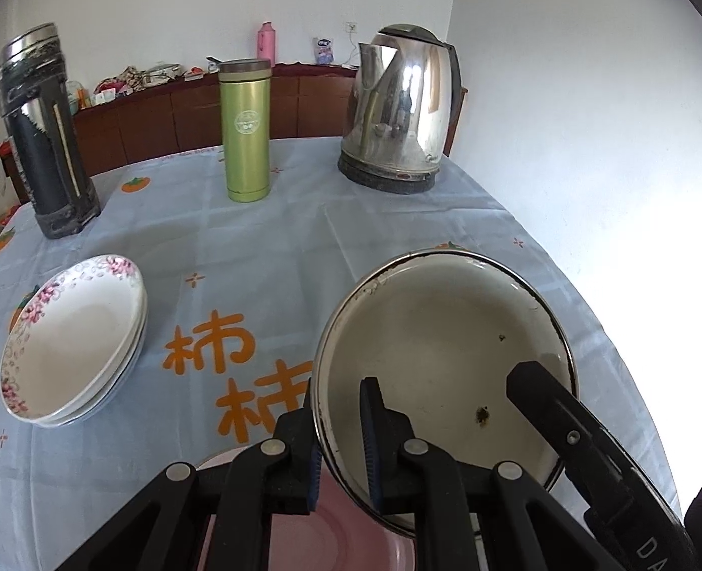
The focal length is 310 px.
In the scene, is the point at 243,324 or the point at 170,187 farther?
the point at 170,187

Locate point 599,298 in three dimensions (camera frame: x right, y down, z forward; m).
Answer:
(1.230, 0.036, 1.167)

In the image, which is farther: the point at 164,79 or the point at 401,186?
the point at 164,79

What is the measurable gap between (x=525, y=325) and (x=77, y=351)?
33.6 cm

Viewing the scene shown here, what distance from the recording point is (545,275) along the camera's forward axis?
35.0 centimetres

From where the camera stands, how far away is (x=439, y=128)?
1.302 feet

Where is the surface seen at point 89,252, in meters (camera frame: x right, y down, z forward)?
(-0.331, -0.050, 0.288)

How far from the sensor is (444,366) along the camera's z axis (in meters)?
0.128

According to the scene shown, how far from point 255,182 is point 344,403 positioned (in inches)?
13.29

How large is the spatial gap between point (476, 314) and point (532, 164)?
182.7 centimetres

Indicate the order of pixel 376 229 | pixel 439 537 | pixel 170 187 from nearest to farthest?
pixel 439 537 → pixel 376 229 → pixel 170 187

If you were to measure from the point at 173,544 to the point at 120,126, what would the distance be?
89.27 inches

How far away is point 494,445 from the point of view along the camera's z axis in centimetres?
11.1

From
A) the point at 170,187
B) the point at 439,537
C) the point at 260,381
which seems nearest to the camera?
the point at 439,537

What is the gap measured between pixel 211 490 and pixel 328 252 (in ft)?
0.906

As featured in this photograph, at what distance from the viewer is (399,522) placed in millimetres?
73

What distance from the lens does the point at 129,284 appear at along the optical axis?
21.6cm

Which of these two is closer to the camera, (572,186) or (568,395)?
(568,395)

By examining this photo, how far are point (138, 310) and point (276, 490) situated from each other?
195 millimetres

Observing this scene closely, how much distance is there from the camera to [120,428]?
0.167m

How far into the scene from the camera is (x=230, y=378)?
213 millimetres

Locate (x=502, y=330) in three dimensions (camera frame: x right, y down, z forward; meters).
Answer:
(0.066, 0.018, 0.122)

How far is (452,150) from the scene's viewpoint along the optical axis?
2.194 meters
